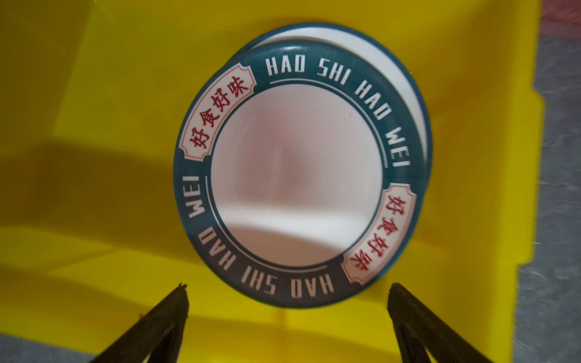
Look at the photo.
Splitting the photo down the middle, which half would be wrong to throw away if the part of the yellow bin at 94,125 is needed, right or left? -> left
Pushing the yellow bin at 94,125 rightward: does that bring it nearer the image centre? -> yes
